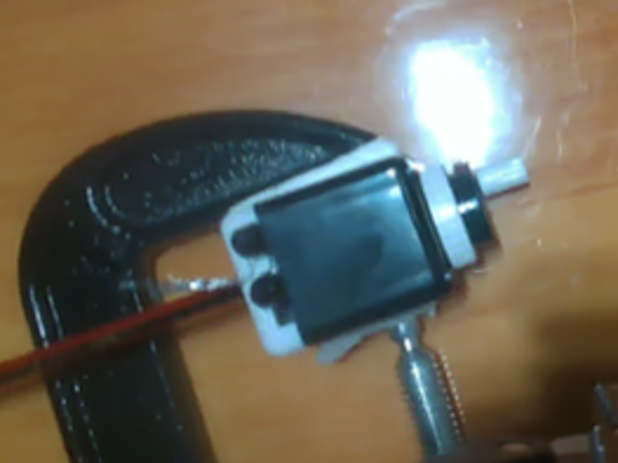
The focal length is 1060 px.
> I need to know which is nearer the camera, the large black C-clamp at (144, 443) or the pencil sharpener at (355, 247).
pencil sharpener
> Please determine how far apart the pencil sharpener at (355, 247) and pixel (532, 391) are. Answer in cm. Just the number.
11.1
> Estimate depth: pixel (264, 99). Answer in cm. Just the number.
39.0
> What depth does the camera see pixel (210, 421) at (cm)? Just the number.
39.6
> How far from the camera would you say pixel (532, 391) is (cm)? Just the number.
37.7
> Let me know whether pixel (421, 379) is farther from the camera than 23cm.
yes
